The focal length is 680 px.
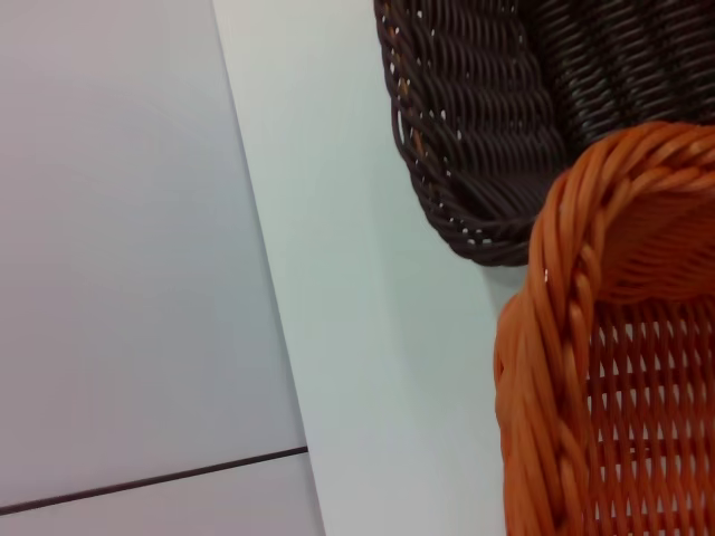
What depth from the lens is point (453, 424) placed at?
38.3cm

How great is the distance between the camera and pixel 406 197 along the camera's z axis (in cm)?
40.5

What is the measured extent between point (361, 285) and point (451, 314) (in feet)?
0.22

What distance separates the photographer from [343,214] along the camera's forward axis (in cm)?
43.8

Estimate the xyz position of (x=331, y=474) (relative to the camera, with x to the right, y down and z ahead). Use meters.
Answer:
(-0.012, 0.131, 0.439)

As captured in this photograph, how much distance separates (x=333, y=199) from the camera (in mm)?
443

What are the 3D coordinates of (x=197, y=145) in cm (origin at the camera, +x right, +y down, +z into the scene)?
(-10.7, -8.8, 47.7)

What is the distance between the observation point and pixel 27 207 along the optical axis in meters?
0.37

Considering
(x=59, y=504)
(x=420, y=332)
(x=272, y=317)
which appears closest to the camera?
(x=59, y=504)

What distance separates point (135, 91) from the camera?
0.45 meters

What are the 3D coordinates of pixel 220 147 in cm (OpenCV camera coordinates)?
(-9.3, -8.9, 49.1)

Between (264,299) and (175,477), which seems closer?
(175,477)

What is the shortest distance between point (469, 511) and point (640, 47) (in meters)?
0.27

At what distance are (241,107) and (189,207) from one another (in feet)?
0.32

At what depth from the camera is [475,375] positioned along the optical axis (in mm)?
374

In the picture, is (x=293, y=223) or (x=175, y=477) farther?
(x=293, y=223)

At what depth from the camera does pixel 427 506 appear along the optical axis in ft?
1.29

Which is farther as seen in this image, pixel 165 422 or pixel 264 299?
pixel 264 299

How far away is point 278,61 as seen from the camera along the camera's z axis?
47.8 centimetres

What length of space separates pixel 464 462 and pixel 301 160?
0.731 feet

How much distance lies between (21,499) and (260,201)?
0.812 feet

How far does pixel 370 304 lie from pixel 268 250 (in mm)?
99

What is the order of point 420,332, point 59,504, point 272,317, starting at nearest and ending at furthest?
point 59,504 < point 420,332 < point 272,317
